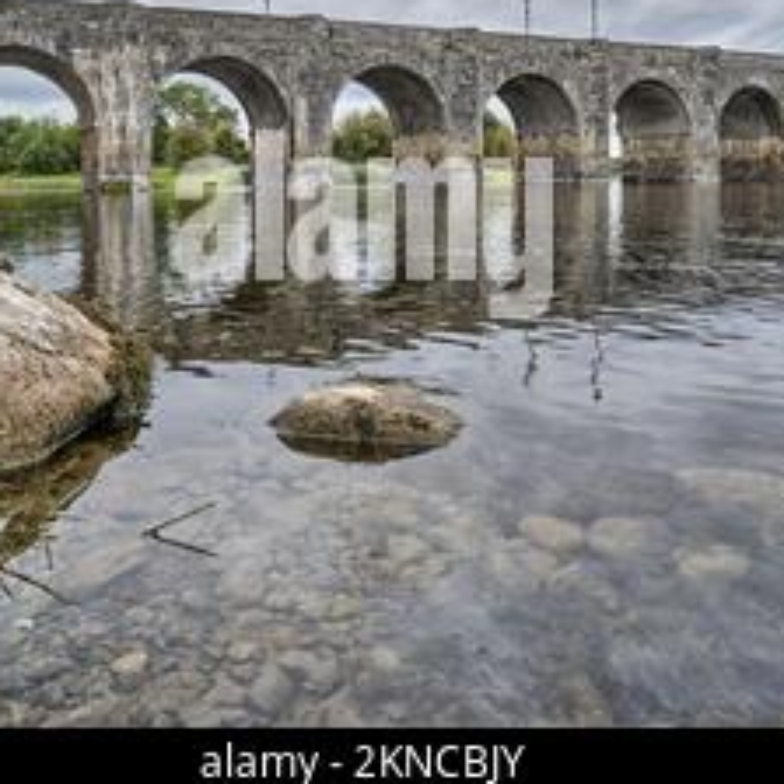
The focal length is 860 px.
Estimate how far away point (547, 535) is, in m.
3.73
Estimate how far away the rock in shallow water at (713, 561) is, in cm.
342.2
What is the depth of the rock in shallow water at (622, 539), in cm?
367.6
